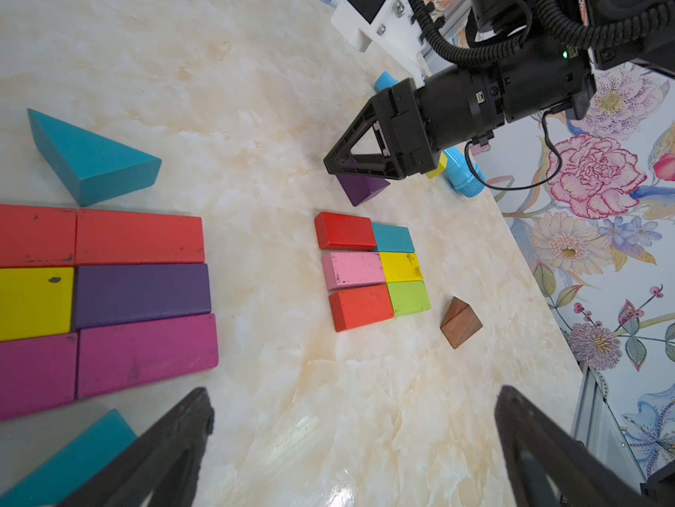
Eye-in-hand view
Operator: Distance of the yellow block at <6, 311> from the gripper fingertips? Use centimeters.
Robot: roughly 15.4 cm
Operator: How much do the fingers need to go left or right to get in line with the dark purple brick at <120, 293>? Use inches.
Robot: 4.8 in left, more or less.
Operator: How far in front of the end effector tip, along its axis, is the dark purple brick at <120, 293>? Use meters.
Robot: 0.061 m ahead.
